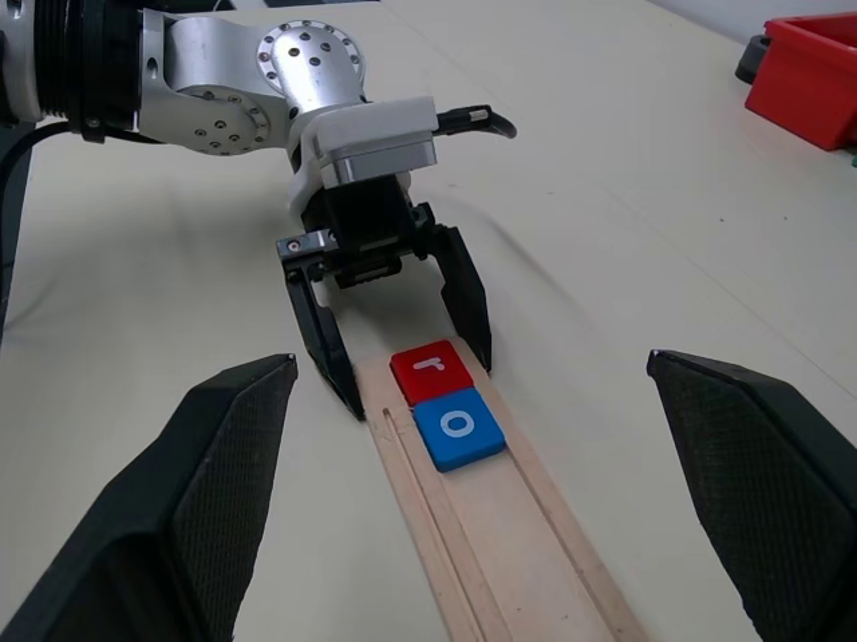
Input: Let's figure out how wide the blue tile at (457, 424) is. (Unit: mm) No need to be exact. Digits only.
Output: 33
Input: Compute the depth of the blue tile at (457, 424) in camera coordinates. (Unit: mm) No need to be exact. Digits only.
Output: 232
Input: I'd like to know the width of the block at (430, 371). (Unit: mm) No need to be exact. Digits only.
Output: 33
Input: Can you tell how far the block at (430, 371) is from the camera in mm? No need to be exact. Digits only.
Output: 253
